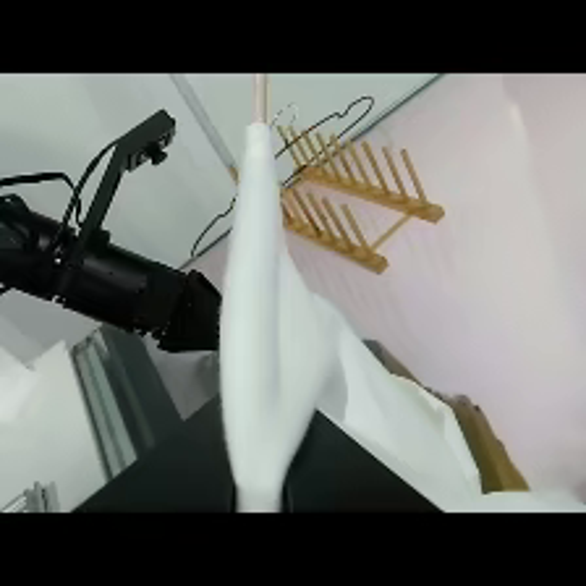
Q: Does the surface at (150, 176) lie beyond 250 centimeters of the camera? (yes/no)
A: no
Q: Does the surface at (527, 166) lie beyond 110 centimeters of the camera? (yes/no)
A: no
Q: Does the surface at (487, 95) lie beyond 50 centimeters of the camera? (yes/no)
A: yes
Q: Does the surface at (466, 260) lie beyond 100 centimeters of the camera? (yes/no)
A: no
